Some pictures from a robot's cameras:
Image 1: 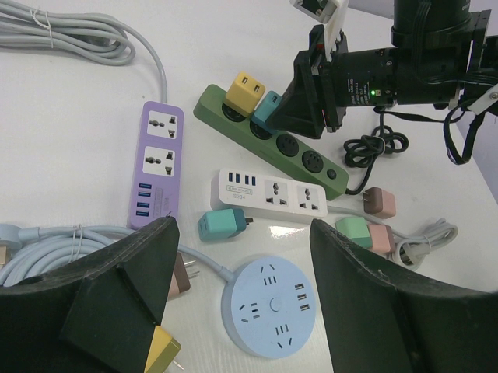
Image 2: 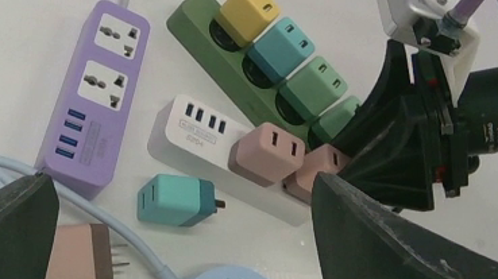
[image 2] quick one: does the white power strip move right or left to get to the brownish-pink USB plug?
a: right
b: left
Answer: a
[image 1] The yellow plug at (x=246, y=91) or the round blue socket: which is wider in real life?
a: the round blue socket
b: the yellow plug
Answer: a
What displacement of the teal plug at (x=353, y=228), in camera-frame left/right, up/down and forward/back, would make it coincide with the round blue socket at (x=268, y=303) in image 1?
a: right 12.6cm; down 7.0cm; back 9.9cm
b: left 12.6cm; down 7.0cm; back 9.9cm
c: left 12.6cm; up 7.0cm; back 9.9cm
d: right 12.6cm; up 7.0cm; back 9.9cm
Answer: b
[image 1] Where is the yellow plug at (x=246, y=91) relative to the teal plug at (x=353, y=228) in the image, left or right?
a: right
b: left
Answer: b
